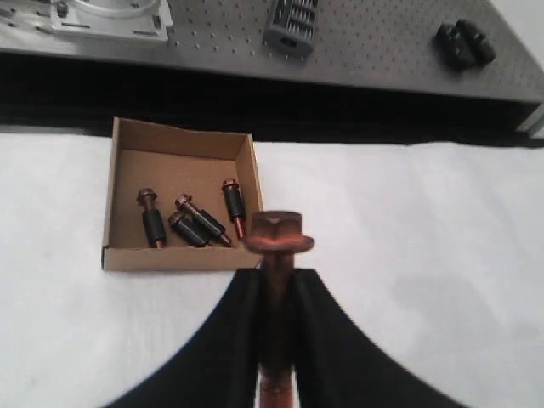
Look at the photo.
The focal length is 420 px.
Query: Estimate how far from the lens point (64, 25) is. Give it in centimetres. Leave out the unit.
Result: 46.7
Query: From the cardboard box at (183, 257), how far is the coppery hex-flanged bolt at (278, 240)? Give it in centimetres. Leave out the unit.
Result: 30.4
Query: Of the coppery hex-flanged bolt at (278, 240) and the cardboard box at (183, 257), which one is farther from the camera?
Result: cardboard box
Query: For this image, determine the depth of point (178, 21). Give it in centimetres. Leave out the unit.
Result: 54.8
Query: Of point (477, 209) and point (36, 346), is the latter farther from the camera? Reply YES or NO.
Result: NO
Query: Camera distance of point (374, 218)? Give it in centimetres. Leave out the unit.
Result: 54.8
